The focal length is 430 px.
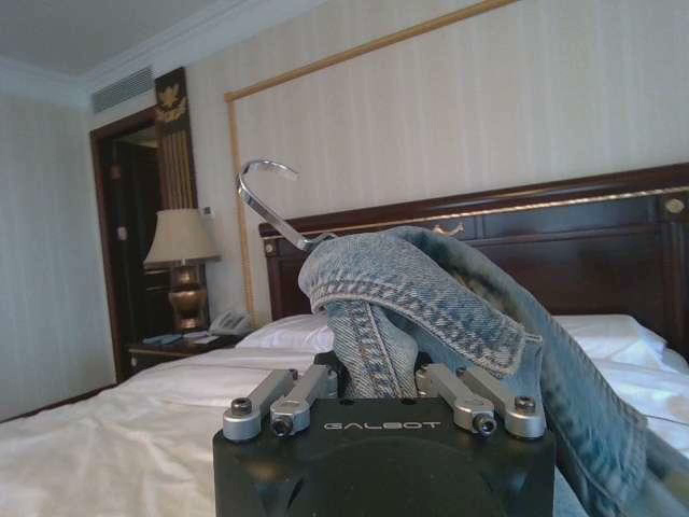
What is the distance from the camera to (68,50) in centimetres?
284.6

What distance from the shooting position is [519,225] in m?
1.746

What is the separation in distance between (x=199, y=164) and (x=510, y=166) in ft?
6.243

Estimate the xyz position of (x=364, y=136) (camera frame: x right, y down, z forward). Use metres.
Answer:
(0.097, -0.637, 2.109)

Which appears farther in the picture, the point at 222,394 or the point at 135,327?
the point at 135,327

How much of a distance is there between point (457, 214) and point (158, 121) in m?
2.157

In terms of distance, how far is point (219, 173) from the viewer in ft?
8.674

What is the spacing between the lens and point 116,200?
11.269 ft

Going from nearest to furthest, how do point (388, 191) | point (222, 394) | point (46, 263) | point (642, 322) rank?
point (222, 394) → point (642, 322) → point (388, 191) → point (46, 263)

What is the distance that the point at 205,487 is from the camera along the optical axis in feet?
2.511

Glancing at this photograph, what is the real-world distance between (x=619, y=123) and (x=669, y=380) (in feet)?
3.490

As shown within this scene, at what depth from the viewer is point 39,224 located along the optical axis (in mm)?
3069

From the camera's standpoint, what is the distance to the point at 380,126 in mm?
2061

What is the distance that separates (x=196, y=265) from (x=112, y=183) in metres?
1.434

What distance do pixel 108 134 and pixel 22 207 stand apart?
2.634ft

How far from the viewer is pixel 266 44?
2374mm

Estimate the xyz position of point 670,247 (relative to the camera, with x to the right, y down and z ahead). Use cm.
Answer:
(115.0, -6.1, 148.3)

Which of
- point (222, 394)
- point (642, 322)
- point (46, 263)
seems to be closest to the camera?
point (222, 394)

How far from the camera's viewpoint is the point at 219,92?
2.590 m

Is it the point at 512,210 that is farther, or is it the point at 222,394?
the point at 512,210

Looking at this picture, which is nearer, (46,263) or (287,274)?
(287,274)

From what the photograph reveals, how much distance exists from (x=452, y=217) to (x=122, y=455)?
149.3cm

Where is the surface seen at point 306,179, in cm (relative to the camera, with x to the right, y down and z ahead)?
(-20.9, -46.1, 230.4)
